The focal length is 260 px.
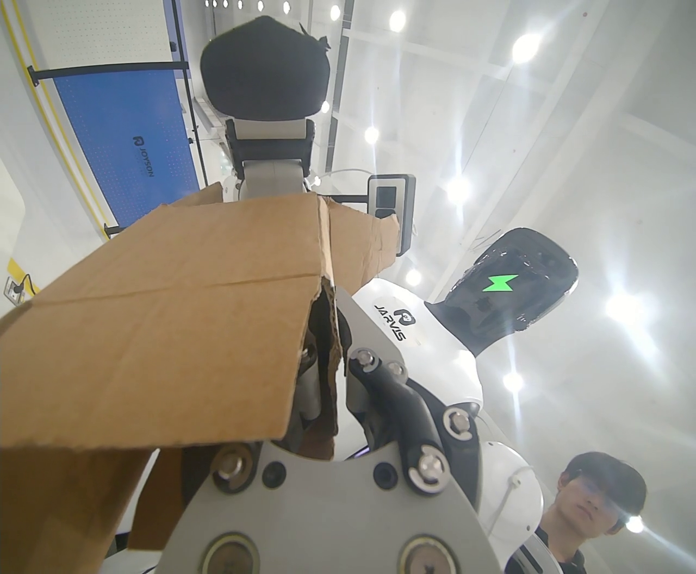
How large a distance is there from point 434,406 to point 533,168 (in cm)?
464.0

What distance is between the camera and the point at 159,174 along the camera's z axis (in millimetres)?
2625

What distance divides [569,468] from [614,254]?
3.120 meters

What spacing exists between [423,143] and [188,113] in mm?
3489

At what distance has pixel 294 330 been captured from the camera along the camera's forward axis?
0.074 m

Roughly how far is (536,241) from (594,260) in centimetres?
344.8

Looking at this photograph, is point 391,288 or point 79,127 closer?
point 391,288

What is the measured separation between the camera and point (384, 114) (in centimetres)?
449.4

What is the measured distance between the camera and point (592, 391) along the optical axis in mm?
2712

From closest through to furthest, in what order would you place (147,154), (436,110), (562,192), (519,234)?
(519,234), (147,154), (562,192), (436,110)

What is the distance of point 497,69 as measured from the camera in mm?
3130

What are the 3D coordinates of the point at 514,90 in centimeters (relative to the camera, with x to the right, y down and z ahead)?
(236.8, -262.6, 317.3)

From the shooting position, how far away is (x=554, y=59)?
9.024 feet

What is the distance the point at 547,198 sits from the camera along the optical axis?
320.9 centimetres

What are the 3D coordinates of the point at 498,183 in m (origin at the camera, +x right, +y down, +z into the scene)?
(2.478, -1.612, 3.784)

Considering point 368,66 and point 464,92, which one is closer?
point 464,92

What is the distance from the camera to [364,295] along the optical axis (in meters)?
0.436
